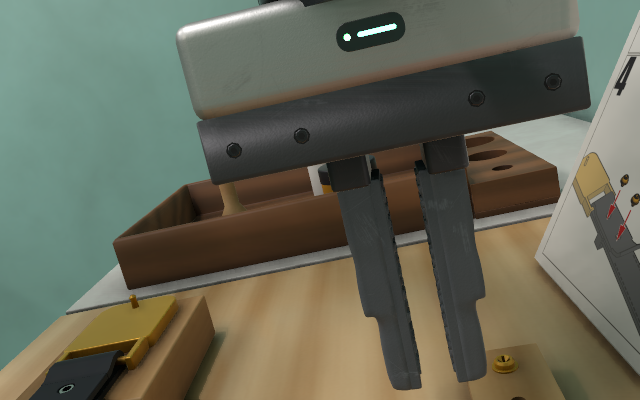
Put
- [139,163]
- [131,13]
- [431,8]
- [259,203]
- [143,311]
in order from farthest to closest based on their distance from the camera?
[139,163], [131,13], [259,203], [143,311], [431,8]

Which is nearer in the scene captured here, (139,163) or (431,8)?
(431,8)

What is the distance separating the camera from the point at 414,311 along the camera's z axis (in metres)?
0.36

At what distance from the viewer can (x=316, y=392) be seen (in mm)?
300

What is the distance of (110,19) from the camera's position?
164.1 cm

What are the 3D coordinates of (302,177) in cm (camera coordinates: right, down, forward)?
(-2.2, -2.9, 73.7)

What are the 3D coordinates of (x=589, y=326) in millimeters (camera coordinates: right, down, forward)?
(140, 66, 300)

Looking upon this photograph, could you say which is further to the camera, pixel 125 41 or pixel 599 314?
pixel 125 41

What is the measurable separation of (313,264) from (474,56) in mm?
357

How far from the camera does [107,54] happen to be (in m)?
1.67

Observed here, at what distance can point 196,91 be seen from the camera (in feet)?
0.55

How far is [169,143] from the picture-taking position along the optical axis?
1721 millimetres

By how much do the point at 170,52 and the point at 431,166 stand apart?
1.60 meters

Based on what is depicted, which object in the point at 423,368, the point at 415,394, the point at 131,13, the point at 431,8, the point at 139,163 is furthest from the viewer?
the point at 139,163

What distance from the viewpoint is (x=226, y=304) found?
0.45 m

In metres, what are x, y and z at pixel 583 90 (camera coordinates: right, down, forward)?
(0.072, -0.030, 0.158)

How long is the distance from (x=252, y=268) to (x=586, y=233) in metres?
0.29

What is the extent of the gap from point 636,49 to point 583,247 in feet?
0.39

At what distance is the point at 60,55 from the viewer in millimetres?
1673

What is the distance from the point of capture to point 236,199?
2.001 ft

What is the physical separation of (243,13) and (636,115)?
0.24 metres

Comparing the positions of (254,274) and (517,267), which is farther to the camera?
(254,274)

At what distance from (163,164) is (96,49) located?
0.38m
